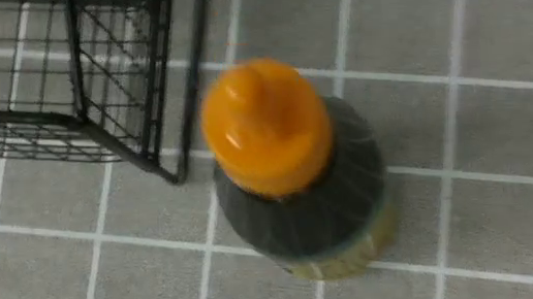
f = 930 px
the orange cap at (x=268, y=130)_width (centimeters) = 3
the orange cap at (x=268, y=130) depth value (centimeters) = 22
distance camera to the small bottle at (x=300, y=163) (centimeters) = 23
